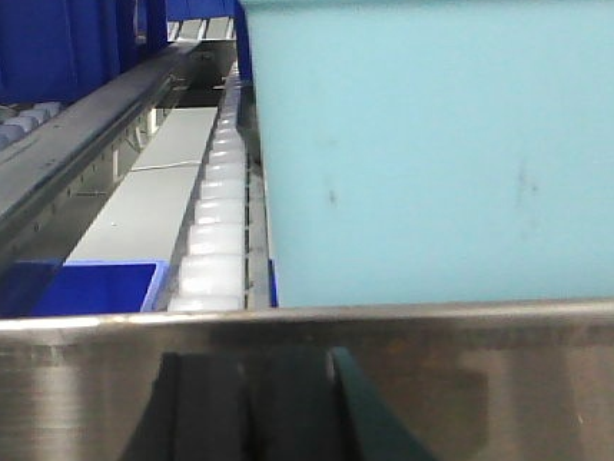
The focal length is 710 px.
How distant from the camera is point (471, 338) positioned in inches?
7.82

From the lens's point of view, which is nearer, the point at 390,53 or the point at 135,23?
the point at 390,53

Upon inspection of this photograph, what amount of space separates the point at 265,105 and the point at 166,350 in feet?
0.260

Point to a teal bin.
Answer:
(477, 118)

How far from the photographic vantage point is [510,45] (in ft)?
0.668

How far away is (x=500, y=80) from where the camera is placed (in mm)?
206

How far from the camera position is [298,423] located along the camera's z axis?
95 millimetres

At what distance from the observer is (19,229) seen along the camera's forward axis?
0.321 metres

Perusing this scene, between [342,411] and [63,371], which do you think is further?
[63,371]

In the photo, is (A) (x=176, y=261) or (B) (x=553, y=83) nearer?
(B) (x=553, y=83)

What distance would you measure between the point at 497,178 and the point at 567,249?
34mm

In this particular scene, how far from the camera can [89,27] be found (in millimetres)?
606

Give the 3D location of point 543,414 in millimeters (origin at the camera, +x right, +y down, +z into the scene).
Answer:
(63, 50, 201)

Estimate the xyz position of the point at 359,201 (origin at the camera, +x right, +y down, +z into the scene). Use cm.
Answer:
(1.6, -0.9, 21.8)

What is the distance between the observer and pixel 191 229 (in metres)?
0.366

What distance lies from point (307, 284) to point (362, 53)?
74mm

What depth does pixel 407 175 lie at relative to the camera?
214mm
